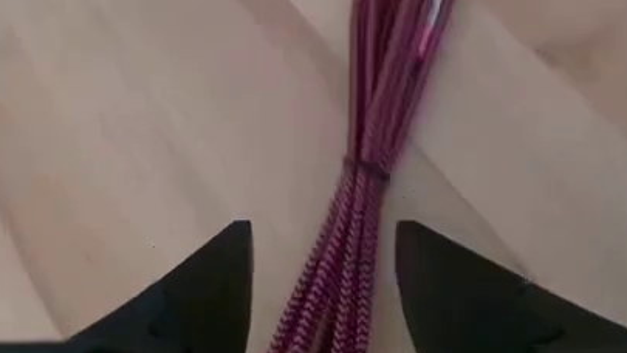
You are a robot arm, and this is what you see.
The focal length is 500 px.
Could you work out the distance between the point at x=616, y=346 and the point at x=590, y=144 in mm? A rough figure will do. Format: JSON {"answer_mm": 108}
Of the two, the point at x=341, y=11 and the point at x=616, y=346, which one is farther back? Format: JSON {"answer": "point at x=341, y=11"}
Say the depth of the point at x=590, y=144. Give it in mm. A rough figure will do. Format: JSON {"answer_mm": 152}
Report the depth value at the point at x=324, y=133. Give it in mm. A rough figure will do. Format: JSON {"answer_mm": 168}
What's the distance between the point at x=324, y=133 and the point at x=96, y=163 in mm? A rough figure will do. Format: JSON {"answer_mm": 87}
